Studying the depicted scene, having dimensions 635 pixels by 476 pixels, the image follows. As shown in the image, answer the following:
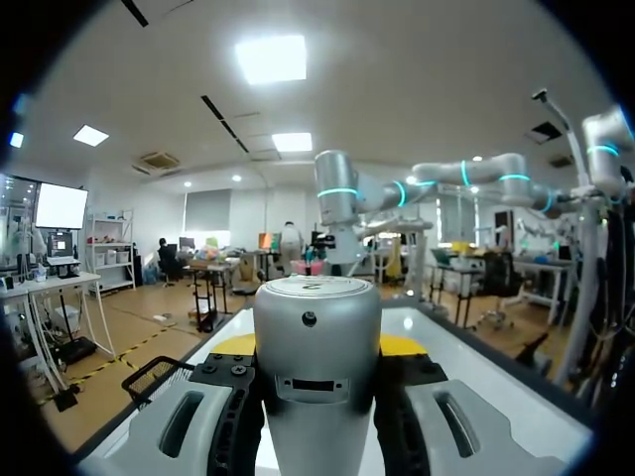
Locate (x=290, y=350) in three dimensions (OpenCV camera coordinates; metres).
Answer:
(-0.011, 0.037, 0.067)

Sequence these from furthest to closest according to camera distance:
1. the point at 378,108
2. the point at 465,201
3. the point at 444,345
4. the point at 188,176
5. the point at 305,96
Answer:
1. the point at 465,201
2. the point at 188,176
3. the point at 378,108
4. the point at 305,96
5. the point at 444,345

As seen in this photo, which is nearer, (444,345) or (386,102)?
(444,345)

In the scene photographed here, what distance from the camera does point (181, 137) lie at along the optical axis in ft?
7.77

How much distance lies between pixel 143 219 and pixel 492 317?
6888mm

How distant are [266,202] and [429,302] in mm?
4040

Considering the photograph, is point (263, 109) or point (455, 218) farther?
point (455, 218)

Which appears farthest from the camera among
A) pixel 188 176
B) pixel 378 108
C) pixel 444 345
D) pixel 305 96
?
pixel 188 176

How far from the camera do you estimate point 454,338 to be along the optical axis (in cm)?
40.9

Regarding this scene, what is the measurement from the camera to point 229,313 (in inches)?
100.21

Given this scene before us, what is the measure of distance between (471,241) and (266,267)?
16.340 feet

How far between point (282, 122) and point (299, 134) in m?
0.40

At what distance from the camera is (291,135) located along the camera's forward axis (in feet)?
9.46

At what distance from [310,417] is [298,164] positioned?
4250 millimetres

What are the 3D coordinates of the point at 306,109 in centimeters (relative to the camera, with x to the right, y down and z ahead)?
(-20.4, -170.0, 222.9)

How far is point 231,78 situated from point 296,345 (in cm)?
238.5

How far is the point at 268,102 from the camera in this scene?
201.3 centimetres

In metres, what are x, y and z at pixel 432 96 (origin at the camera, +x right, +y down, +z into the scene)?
(1.250, -1.699, 1.706)

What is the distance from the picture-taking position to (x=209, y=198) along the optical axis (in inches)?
185.58

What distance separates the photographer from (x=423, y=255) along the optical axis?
220.0cm

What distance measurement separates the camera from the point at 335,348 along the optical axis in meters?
0.07

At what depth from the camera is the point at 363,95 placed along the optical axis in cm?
192.2
